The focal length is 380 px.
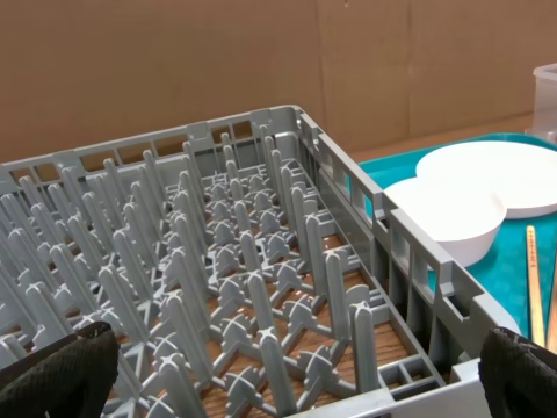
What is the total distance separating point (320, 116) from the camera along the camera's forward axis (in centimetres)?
60.3

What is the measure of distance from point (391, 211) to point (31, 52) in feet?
1.69

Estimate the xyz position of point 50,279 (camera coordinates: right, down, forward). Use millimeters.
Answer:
(-230, 71, 392)

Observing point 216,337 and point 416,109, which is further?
point 416,109

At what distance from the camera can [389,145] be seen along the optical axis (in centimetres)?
63.9

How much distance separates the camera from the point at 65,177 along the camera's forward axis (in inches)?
21.53

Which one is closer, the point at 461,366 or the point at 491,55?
the point at 461,366

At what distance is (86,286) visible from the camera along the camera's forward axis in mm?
358

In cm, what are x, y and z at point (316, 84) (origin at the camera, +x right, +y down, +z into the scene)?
(5.9, -19.2, 57.9)

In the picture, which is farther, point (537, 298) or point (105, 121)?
point (105, 121)

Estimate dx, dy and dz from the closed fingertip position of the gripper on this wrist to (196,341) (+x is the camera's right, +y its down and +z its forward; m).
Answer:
(-0.060, 0.057, 0.165)

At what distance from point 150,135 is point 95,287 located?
0.802ft

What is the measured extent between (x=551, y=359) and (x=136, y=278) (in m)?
0.34

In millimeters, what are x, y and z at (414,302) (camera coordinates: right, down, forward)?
(97, 67, 263)

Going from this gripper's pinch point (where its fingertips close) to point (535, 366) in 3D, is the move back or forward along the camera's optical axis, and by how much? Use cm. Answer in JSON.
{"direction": "back", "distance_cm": 2.3}

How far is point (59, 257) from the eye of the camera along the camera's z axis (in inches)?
13.00

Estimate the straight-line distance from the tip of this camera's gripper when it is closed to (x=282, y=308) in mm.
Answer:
227

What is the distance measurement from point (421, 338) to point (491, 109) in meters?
0.54

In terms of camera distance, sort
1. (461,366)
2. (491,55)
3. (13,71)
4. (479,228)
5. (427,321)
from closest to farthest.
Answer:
1. (461,366)
2. (427,321)
3. (479,228)
4. (13,71)
5. (491,55)

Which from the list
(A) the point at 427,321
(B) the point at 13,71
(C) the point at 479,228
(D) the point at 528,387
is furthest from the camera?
(B) the point at 13,71

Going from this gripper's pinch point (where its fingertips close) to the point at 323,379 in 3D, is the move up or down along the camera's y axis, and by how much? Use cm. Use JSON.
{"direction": "down", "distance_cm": 8.0}

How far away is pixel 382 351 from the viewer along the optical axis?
28.2 cm

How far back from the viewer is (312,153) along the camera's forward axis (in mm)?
472

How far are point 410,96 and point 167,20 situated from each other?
0.39 m

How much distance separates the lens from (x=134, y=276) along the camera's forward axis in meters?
0.35

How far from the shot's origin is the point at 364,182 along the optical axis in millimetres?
311

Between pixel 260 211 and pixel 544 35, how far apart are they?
0.57m
